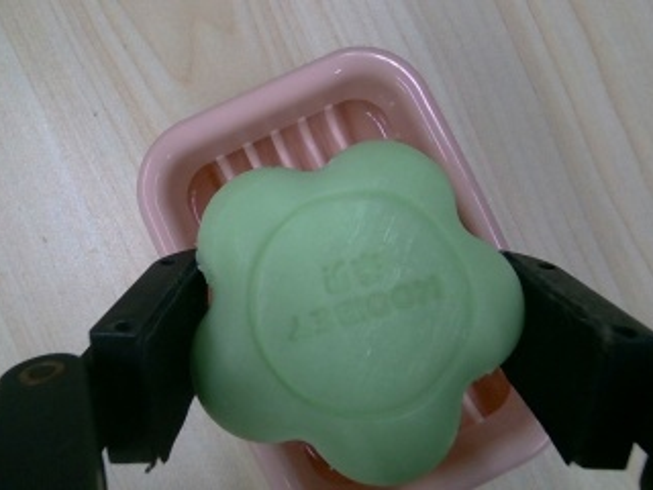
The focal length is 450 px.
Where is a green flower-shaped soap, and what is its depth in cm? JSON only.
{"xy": [364, 317], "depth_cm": 7.1}
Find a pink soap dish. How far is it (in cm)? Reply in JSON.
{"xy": [352, 99], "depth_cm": 12.4}
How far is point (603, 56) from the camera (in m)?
0.155
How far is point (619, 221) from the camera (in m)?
0.153
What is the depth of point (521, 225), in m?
0.152
